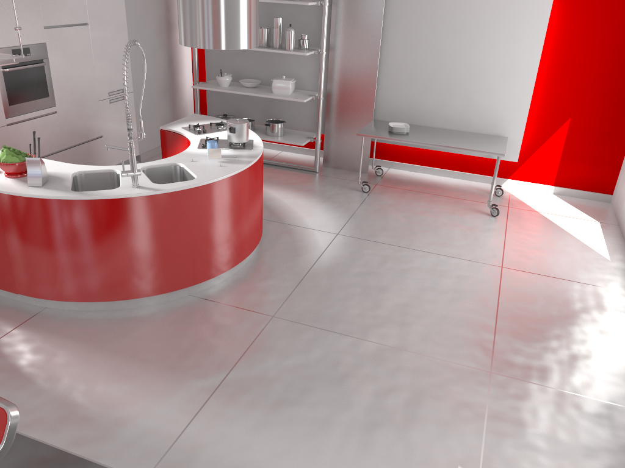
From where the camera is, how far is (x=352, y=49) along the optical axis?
20.4 ft

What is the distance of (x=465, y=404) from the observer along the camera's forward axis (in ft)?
10.3

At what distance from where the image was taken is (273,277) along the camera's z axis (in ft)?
14.3

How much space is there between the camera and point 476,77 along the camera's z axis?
19.5 feet

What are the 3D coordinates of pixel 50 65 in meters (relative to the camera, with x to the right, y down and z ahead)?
(-2.50, -1.61, 5.17)

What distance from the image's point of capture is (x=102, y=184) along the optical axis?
3909mm

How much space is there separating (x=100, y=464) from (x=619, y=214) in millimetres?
5452

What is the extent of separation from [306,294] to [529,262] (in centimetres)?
209

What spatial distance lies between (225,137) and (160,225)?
54.8 inches

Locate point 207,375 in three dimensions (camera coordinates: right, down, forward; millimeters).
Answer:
(-631, 855, 3261)

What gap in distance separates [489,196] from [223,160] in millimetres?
3410

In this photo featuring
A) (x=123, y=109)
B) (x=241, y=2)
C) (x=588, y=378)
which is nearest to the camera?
(x=588, y=378)

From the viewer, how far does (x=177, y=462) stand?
2681 mm

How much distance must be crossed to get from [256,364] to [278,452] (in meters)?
0.71

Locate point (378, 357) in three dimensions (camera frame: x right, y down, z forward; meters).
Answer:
(0.43, 0.80, 3.50)

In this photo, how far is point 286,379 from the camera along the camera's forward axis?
3.26m

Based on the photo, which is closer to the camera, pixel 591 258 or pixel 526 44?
pixel 591 258

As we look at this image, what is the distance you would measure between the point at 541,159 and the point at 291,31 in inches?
127

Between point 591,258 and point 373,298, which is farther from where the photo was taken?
point 591,258

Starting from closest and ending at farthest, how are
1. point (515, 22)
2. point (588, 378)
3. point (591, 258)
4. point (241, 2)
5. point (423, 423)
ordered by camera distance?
1. point (423, 423)
2. point (588, 378)
3. point (241, 2)
4. point (591, 258)
5. point (515, 22)

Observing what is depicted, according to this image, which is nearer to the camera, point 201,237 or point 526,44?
point 201,237

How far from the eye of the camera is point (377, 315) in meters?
3.93

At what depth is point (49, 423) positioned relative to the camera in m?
2.86
